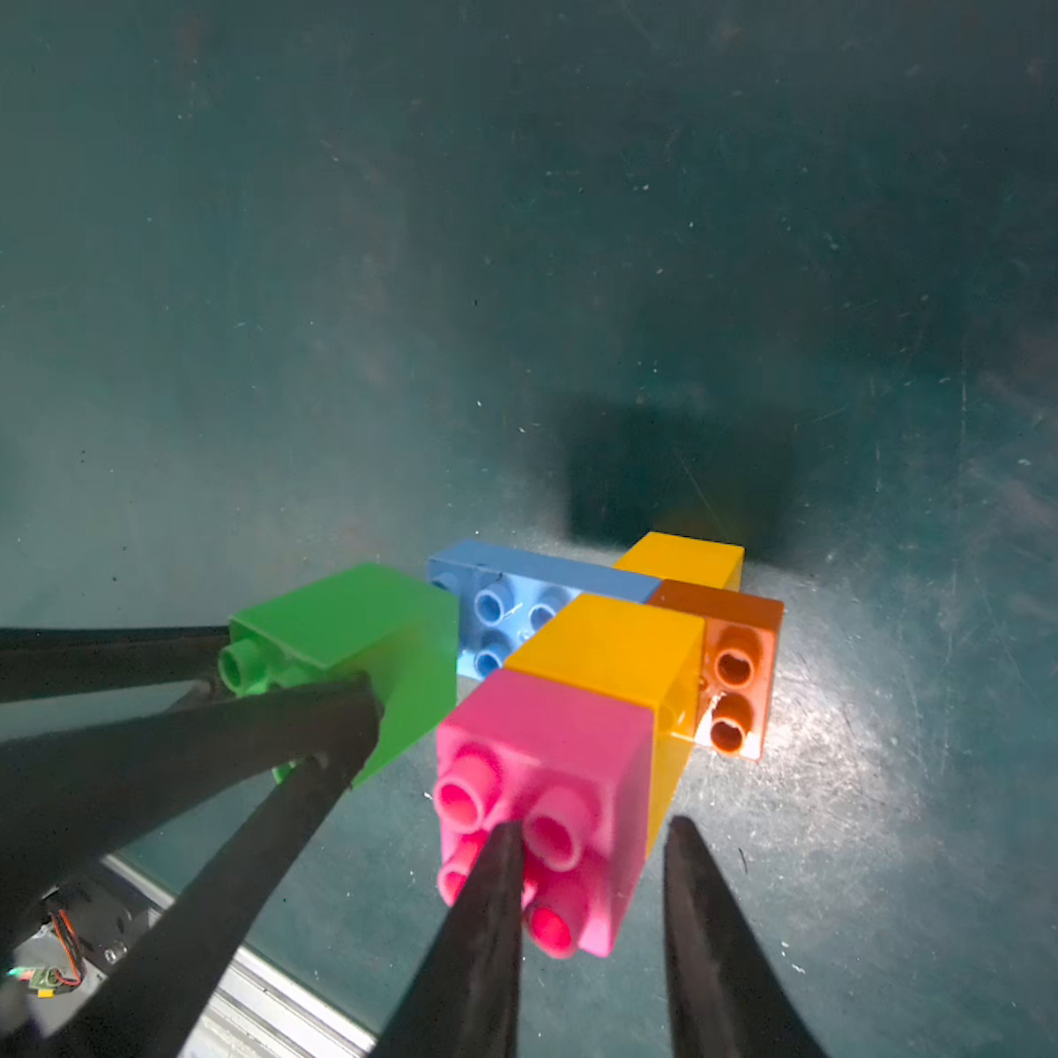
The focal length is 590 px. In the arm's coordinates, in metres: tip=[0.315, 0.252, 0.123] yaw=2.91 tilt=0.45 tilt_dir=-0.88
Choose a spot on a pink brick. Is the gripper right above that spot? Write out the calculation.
Pink brick: at (548, 724)
Going straight down, the gripper lands at: (577, 860)
Gap right in the image ~ -0.007 m
Gap up in the image ~ 0.020 m
Image right, in the arm's axes = (cos(yaw), sin(yaw)) = (cos(2.91), sin(2.91)) = (-0.973, 0.230)
Image up, in the arm's axes = (-sin(yaw), cos(yaw)) = (-0.230, -0.973)
Move = gap right * image right + gap up * image up = -0.007 * (-0.973, 0.230) + 0.020 * (-0.230, -0.973) = (0.002, -0.021) m
Goal = tip + move = (0.315, 0.252) + (0.002, -0.021) = (0.317, 0.231) m
Distance to move = sqrt(0.002**2 + (-0.021)**2) = 0.021 m
Lined up (within 0.02 m)? 0.021 >= 0.02, so no
